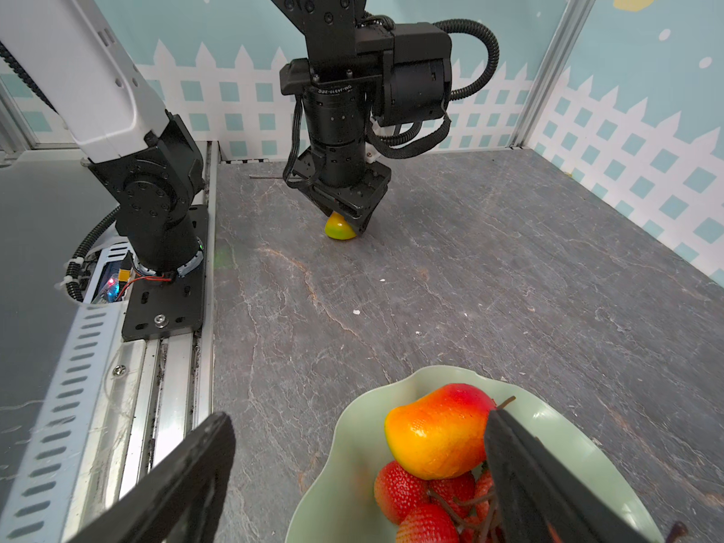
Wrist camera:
The spot at pixel 378,283 further away than the point near 437,435? Return a boolean.
=> True
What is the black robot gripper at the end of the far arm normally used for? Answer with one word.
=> Grasping
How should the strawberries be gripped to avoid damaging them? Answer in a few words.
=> Gently, with a light grip
Would you say the pale green fruit bowl near 356,446 or the spot at pixel 311,159 is farther from the camera?
=> The spot at pixel 311,159 is farther.
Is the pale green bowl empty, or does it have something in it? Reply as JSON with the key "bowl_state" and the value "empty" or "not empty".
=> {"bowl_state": "not empty"}
